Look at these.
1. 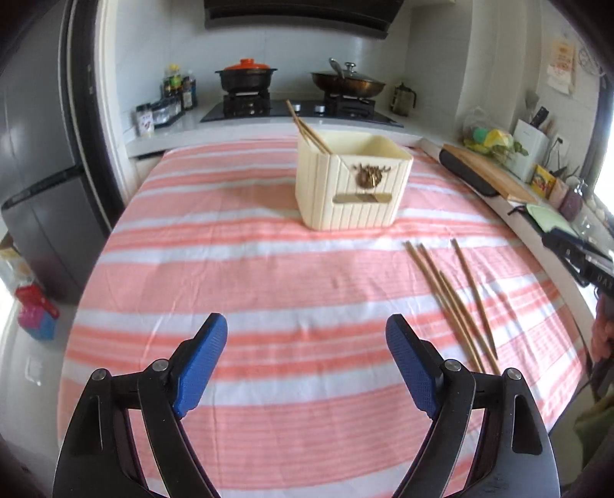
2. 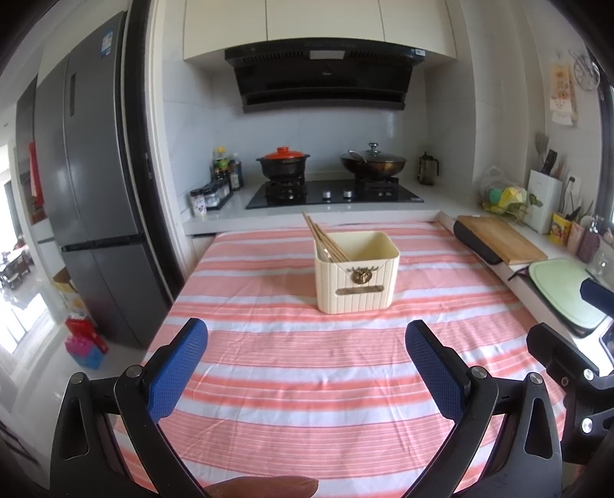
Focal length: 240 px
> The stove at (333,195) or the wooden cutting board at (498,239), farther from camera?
stove
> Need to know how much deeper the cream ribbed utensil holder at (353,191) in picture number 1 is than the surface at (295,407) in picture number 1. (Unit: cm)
13.9
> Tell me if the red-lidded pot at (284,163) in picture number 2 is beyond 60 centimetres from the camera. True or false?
True
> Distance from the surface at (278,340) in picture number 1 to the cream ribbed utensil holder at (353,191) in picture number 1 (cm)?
22.0
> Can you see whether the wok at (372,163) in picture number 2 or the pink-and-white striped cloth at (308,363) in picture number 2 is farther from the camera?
wok
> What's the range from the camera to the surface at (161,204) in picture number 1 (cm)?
38.7
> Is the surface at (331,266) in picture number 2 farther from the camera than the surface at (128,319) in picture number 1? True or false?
True
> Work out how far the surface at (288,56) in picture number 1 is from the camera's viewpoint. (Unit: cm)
87.7
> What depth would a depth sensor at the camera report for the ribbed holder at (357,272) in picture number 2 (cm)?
42.2
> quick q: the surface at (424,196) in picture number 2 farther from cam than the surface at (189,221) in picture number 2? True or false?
True
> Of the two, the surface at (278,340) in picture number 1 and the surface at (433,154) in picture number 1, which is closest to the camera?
surface at (278,340) in picture number 1
